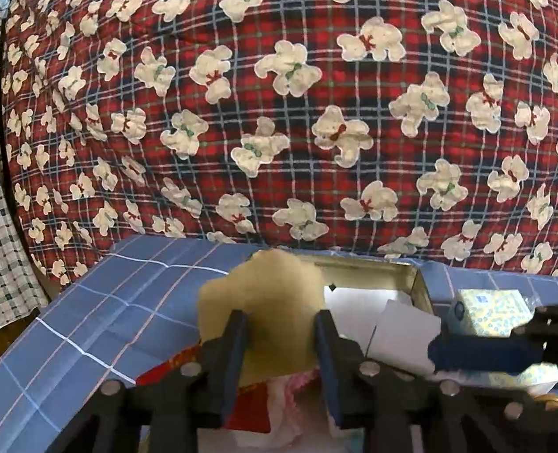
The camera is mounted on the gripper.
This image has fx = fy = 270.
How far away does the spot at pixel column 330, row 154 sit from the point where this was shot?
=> 31.7 cm
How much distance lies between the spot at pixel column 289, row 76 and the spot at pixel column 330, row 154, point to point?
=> 10.7 cm
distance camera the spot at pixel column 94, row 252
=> 54.3 cm
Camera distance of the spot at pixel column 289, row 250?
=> 40.7 cm
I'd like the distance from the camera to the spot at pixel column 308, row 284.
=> 12.6 cm
